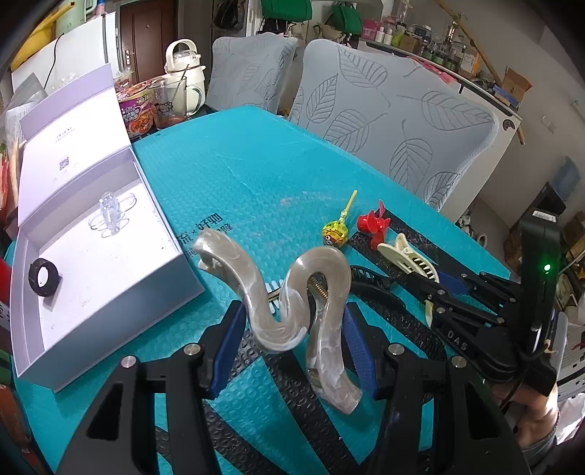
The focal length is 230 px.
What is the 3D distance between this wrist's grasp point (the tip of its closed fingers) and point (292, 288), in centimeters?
2.3

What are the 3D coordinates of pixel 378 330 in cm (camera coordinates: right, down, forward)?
(3.9, 3.7, 9.0)

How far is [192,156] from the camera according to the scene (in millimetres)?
299

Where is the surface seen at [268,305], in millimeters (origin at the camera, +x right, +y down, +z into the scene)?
(-11, 27, 102)

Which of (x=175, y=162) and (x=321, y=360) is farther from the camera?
(x=175, y=162)

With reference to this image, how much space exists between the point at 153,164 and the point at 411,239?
0.381m

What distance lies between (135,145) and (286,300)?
1.291 ft

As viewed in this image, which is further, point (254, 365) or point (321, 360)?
point (254, 365)

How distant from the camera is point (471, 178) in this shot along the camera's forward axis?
1.024 metres

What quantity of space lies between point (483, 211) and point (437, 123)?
1971mm

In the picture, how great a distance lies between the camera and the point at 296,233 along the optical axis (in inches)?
9.20

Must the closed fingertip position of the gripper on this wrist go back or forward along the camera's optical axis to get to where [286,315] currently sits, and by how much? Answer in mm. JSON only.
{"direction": "back", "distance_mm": 27}

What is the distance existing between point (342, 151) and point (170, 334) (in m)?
0.338

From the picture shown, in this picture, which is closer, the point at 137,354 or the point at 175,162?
the point at 137,354

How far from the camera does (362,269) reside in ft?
0.640

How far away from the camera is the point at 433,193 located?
367 mm

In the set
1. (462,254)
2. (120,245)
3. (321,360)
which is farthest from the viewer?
(462,254)

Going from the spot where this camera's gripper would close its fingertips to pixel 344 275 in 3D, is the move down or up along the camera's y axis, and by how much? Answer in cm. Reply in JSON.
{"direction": "up", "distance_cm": 2.0}

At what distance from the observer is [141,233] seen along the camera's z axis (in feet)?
0.691

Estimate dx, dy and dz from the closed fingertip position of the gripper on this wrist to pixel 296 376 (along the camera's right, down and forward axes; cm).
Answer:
(0.4, 6.5, 2.2)

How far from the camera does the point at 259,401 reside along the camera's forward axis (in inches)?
5.42

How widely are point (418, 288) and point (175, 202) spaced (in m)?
0.286

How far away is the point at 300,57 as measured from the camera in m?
0.496

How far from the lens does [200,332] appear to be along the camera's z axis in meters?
0.164

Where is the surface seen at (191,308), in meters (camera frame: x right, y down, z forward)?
(-0.086, 0.053, 0.174)

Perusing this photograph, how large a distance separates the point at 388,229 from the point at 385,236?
0.022 meters

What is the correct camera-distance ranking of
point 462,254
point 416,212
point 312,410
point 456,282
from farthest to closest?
point 416,212, point 462,254, point 456,282, point 312,410
